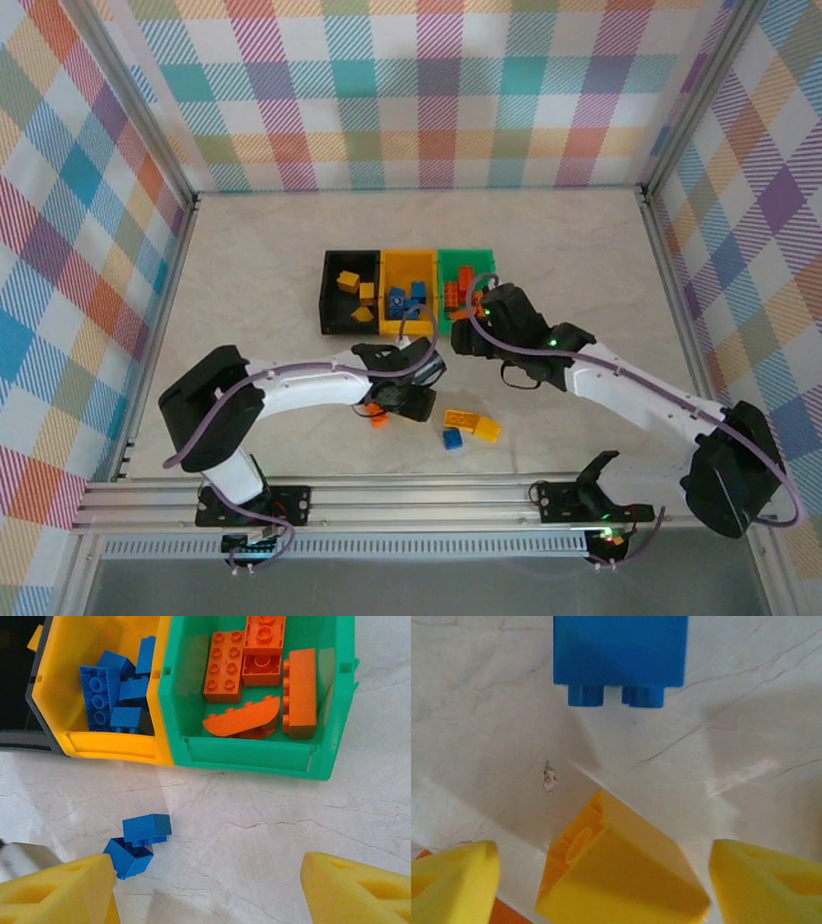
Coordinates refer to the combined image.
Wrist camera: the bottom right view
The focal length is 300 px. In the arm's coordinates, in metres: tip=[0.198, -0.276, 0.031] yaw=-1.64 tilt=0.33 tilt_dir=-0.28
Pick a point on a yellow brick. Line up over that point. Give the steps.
Yellow brick: pixel (625, 863)
Where the gripper would land: (604, 856)
Gap right in the picture ≈ 0.005 m
Gap up in the picture ≈ 0.005 m (measured in the arm's xy plane; from this camera angle, the point appears below the landing spot)
Picture right, in the arm's axes = (cos(yaw), sin(yaw)) = (cos(-1.64), sin(-1.64)) = (-0.069, -0.998)
Picture up, in the arm's axes = (-sin(yaw), cos(yaw)) = (0.998, -0.069)
Move = gap right × picture right + gap up × picture up = 0.005 × (-0.069, -0.998) + 0.005 × (0.998, -0.069) = (0.005, -0.005) m
Goal = tip + move = (0.198, -0.276) + (0.005, -0.005) = (0.203, -0.281) m
Length of the move = √(0.005² + (-0.005)²) = 0.007 m
Lined up to begin with (within 0.02 m)? 0.007 < 0.02, so yes
